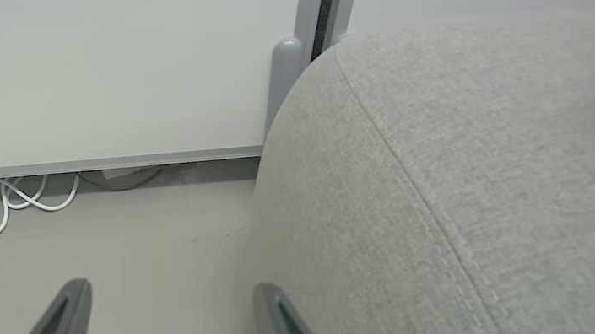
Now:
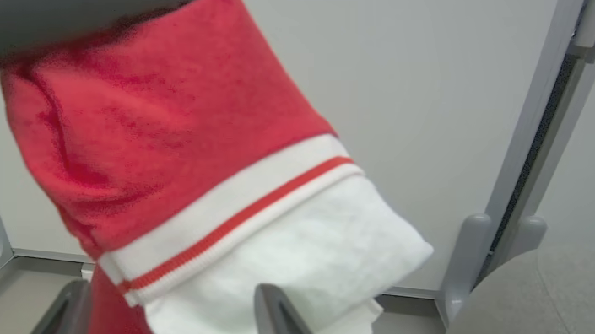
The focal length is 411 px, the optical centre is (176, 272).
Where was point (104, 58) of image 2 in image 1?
out of view
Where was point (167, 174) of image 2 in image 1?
moved
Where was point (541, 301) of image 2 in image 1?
[341, 96]
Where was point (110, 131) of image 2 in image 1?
out of view
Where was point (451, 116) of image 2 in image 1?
out of view
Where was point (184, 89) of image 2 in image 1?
out of view
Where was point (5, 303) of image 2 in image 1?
out of view
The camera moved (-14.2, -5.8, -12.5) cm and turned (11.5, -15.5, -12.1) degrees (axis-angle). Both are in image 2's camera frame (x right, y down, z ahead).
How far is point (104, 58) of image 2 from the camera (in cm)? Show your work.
Same point in image 1: out of view, so can't triangulate
Depth by eye ≈ 10.6 cm
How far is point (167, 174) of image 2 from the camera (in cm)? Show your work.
Same point in image 1: it moved, so can't triangulate
Depth by eye ≈ 10.9 cm
